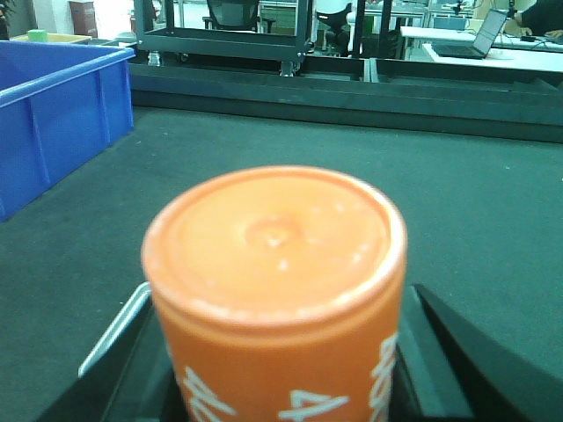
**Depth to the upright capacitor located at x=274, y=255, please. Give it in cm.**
7.5cm, roughly.

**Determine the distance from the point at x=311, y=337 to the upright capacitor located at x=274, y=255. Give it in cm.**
Around 1.6cm, point to point.

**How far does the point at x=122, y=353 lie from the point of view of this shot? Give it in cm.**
Depth: 8.9cm.

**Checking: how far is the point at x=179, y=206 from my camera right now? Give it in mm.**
I'd say 90mm.

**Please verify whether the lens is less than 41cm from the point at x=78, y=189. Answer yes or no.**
no

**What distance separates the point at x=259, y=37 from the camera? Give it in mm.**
1894mm, roughly.

